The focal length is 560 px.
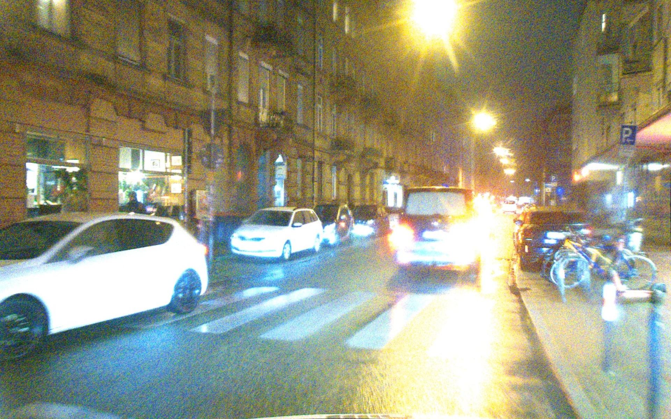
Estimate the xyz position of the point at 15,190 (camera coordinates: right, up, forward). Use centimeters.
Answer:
(-730, 33, 1267)

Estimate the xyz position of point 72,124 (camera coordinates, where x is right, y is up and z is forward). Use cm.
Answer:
(-689, 198, 1446)

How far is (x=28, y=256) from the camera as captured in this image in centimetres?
589

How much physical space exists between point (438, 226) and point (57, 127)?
9448 mm

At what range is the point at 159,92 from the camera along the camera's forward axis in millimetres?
18035

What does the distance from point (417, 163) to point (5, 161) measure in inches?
2073

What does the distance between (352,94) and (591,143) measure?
79.9 feet

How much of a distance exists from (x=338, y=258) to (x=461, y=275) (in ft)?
15.5

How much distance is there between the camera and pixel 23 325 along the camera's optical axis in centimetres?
561

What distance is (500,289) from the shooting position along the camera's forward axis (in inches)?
402

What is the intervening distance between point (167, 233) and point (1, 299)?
256cm

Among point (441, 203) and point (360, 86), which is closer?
point (441, 203)

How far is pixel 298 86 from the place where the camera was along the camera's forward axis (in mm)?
29032

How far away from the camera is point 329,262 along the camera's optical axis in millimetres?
15108

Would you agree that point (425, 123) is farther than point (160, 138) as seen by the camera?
Yes

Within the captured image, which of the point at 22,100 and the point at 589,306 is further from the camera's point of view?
the point at 22,100

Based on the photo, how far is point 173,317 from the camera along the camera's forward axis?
7.60 metres

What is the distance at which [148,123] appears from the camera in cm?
1738

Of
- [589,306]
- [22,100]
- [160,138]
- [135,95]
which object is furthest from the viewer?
[160,138]

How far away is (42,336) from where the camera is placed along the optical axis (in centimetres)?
587

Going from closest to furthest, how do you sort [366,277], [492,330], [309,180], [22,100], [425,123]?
[492,330]
[366,277]
[22,100]
[309,180]
[425,123]

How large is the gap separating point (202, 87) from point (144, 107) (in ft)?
11.2

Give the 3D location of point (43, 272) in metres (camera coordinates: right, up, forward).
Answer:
(-3.08, -0.65, 5.84)
